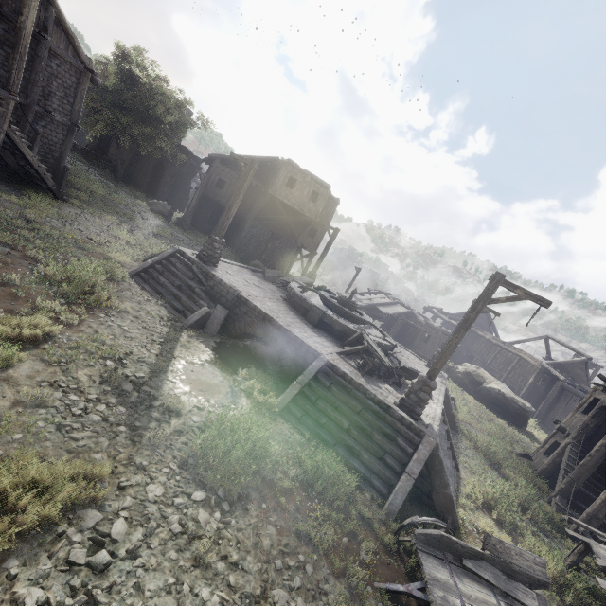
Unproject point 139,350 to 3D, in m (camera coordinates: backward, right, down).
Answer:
(-7.82, -4.22, 1.23)

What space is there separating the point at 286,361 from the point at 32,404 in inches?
257

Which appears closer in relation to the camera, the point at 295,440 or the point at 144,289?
the point at 295,440

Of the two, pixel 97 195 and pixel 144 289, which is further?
pixel 97 195

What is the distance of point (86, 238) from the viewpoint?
1313cm

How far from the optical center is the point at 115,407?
19.1ft

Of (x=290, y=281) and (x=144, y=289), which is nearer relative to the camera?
(x=144, y=289)

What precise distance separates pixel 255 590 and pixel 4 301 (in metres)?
7.96

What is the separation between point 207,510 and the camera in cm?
490

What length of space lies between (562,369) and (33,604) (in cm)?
4050

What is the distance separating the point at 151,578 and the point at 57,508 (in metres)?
1.44

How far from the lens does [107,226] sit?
16188 mm

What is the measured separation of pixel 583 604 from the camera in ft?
24.0

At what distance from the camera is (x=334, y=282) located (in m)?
63.1

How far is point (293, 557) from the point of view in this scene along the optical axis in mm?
4930

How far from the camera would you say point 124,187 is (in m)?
27.9

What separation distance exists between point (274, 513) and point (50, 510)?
11.1ft

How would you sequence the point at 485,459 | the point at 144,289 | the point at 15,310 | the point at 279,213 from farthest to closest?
the point at 279,213 > the point at 485,459 > the point at 144,289 > the point at 15,310

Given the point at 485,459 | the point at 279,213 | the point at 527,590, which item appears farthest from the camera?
the point at 279,213

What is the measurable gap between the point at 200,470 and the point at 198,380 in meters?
2.91

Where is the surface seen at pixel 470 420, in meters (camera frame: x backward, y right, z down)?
(-16.95, 9.35, 6.60)

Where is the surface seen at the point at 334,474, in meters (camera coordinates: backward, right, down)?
(-7.30, 0.76, 4.14)

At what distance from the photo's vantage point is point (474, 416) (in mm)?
18859
